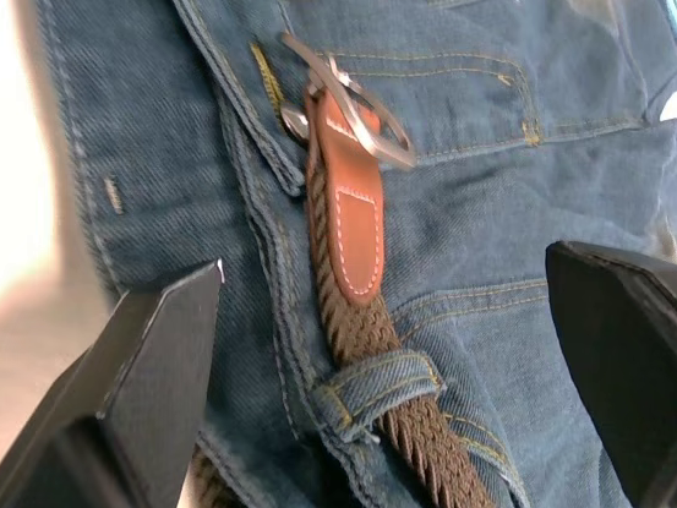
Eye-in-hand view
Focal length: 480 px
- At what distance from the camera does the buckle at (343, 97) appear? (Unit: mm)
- About 132 mm.
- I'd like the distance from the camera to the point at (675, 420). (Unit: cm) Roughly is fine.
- About 6 cm.
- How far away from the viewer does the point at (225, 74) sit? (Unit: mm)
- About 124 mm.
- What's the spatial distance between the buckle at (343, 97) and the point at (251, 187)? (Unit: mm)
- About 37 mm.
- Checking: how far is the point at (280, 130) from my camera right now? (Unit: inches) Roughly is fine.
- About 5 in.
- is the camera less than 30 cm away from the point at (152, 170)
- Yep.
